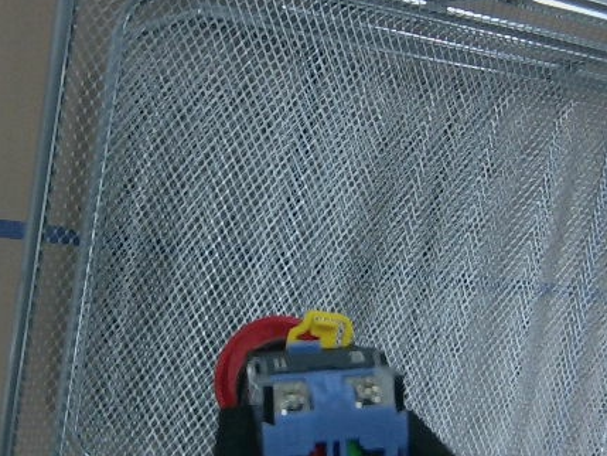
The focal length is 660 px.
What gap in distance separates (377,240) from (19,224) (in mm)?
203

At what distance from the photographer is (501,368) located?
0.40m

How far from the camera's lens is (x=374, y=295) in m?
0.38

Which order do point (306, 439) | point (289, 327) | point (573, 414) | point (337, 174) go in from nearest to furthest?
point (306, 439) → point (289, 327) → point (337, 174) → point (573, 414)

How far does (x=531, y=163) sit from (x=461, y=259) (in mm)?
69

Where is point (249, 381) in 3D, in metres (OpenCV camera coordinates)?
(-0.013, 0.037, 0.157)

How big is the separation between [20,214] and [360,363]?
0.28 meters

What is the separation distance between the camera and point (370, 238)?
37.3 cm

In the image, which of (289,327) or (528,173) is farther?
(528,173)

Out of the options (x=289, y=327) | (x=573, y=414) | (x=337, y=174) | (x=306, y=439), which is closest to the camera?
(x=306, y=439)

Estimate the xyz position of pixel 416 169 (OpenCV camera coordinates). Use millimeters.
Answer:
(64, -33, 373)

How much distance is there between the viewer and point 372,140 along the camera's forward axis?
36.7cm

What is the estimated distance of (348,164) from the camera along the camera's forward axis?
0.36 meters

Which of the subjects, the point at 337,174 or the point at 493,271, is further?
the point at 493,271

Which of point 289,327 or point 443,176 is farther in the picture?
point 443,176

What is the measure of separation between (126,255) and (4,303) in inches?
3.08

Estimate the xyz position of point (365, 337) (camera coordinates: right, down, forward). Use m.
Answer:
(0.036, 0.063, 0.381)

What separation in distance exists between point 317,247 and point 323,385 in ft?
0.74

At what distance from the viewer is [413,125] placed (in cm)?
37.3

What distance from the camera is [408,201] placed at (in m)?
0.37

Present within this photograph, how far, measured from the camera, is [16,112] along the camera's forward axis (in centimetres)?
35.3

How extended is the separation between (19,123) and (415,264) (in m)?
0.24

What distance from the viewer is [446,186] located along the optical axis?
14.83 inches
